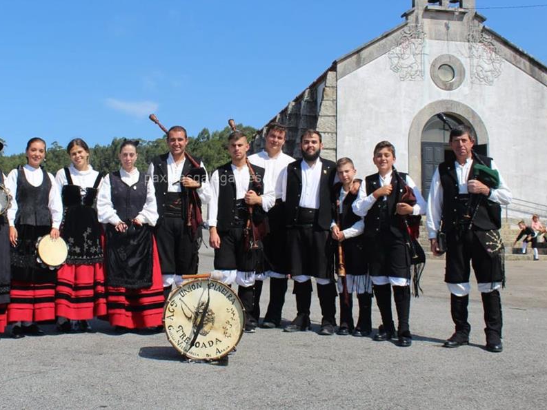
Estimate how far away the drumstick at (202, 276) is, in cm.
563.7
